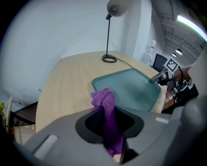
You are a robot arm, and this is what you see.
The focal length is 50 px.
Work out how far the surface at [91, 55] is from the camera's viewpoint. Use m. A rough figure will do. approximately 0.52 m
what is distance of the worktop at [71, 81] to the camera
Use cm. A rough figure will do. approximately 22 cm
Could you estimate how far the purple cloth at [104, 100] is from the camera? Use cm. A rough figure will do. approximately 11 cm
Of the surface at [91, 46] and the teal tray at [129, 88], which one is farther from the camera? the surface at [91, 46]
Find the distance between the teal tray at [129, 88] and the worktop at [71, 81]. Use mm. approximately 285 mm
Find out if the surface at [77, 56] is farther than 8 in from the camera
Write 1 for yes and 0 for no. 1
